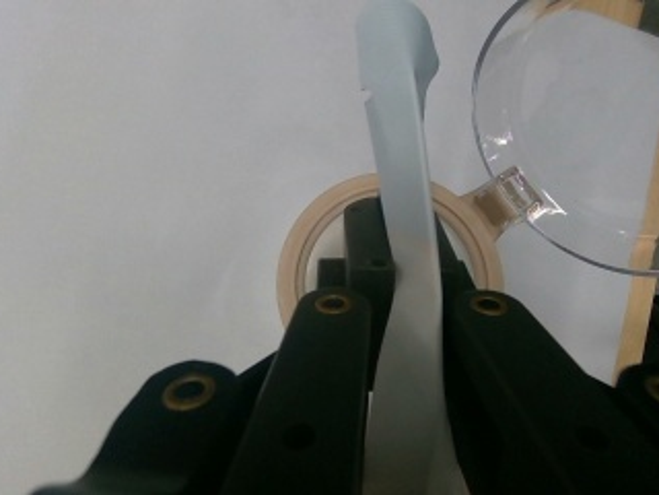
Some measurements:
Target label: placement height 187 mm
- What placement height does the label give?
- The label gives a placement height of 187 mm.
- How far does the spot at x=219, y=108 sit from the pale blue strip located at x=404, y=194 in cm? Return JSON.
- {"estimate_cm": 19.4}
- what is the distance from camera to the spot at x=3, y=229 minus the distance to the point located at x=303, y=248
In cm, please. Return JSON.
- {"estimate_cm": 9.0}
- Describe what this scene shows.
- A black gripper holds a long, pale blue-grey strip-like object above a round beige container or ring on a white surface. A clear round plastic piece appears to be joined to the ring by a hinge, and some light wood is visible along the right side.
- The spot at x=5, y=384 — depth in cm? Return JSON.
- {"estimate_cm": 23.4}
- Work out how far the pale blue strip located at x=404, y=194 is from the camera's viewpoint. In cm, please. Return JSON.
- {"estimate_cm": 9.7}
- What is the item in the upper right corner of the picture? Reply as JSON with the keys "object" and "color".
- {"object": "round transparent plastic lid or dish", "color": "clear"}
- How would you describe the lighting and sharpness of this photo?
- Dim and slightly soft
